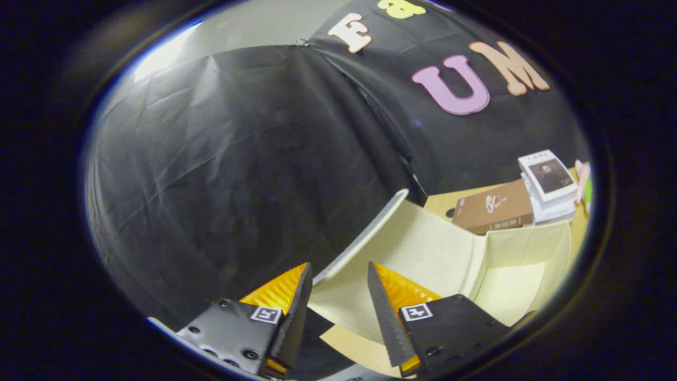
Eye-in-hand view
- Is the spot at pixel (324,196) set back farther from the camera than the spot at pixel (439,136)? Reply YES or NO.
= NO
- What depth does the camera see the spot at pixel (272,241) at? Give it in centimeters.
= 45.8
- Give the depth of the spot at pixel (274,188) relative to the camera. Give it in centimeters.
= 49.1
- is the camera less than 30 cm away from the spot at pixel (280,173)
Reply YES or NO.
= NO
- In this picture, how far from the camera is the spot at pixel (439,202)? Give it in centimeters.
= 67.2
- In three-dimensional space, how far apart are the spot at pixel (439,136) and the spot at pixel (235,117)? Give it in centimeters.
= 87.7
- depth from camera for the spot at pixel (235,117)
Give it in centimeters.
= 44.1
